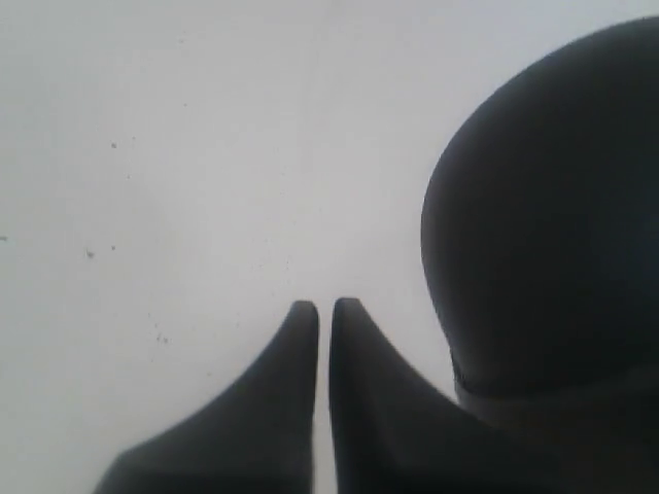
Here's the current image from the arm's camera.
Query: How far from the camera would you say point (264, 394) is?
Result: 7.5 centimetres
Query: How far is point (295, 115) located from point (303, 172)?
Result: 7.7 centimetres
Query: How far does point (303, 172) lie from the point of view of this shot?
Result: 69.9 centimetres
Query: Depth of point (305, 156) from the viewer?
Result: 69.6 centimetres
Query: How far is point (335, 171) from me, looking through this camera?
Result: 70.7 centimetres
